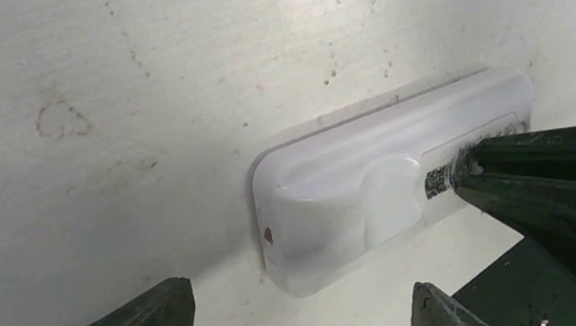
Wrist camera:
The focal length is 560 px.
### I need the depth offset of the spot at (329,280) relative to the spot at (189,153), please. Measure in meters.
0.024 m

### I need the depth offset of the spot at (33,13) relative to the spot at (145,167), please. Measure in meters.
-0.024 m

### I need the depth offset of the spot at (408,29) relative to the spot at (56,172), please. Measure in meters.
0.062 m

